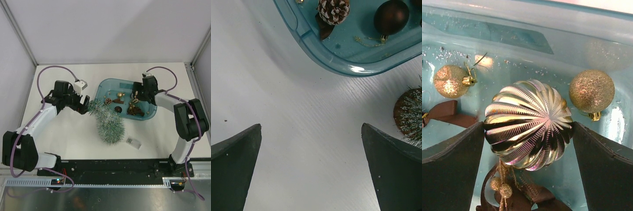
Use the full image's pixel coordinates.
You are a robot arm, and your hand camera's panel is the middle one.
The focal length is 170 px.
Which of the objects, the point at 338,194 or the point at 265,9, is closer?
the point at 265,9

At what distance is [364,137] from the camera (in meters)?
0.142

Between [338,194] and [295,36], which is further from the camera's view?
[338,194]

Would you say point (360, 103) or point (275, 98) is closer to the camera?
point (275, 98)

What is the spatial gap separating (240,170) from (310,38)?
0.142 metres

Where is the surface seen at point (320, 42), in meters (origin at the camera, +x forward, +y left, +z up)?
(0.186, -0.004, 0.068)

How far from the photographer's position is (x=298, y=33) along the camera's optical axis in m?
0.184

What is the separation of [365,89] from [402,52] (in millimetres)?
90

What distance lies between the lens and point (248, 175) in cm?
11.8

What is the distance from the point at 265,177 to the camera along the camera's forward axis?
0.263 metres

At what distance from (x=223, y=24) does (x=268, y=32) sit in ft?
0.210

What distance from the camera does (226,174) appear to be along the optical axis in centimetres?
8.8

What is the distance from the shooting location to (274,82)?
0.856 feet

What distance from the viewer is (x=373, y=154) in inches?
4.75

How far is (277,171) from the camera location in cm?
26.5

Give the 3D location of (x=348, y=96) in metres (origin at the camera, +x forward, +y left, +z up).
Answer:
(0.279, -0.051, 0.014)

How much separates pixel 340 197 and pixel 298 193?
70mm
